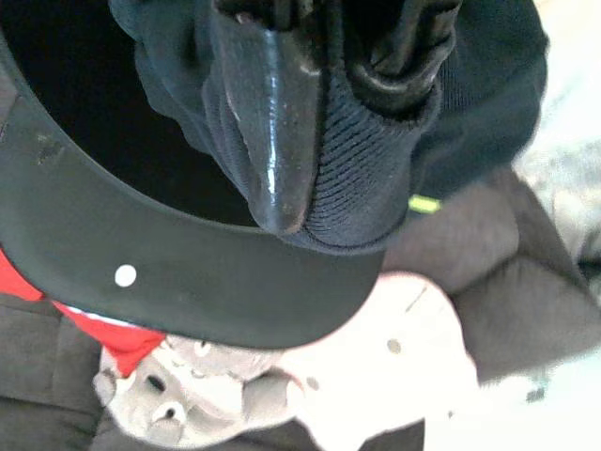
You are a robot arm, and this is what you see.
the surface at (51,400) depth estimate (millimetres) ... 740
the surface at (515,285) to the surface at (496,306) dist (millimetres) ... 54
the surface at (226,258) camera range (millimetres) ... 352
